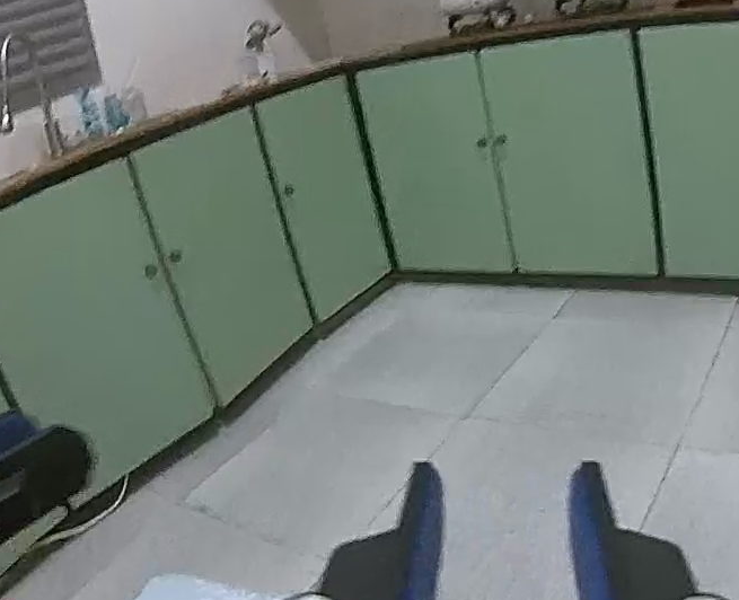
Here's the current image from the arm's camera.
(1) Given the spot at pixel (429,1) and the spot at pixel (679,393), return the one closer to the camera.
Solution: the spot at pixel (679,393)
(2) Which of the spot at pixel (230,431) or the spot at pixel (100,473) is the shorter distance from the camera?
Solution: the spot at pixel (100,473)
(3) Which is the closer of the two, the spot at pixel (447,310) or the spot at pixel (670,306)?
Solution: the spot at pixel (670,306)
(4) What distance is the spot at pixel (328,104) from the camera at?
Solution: 212cm
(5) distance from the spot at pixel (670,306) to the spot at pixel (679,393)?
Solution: 43cm
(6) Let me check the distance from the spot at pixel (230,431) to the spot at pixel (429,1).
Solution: 171cm
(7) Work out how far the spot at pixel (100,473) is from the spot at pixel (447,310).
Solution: 112cm
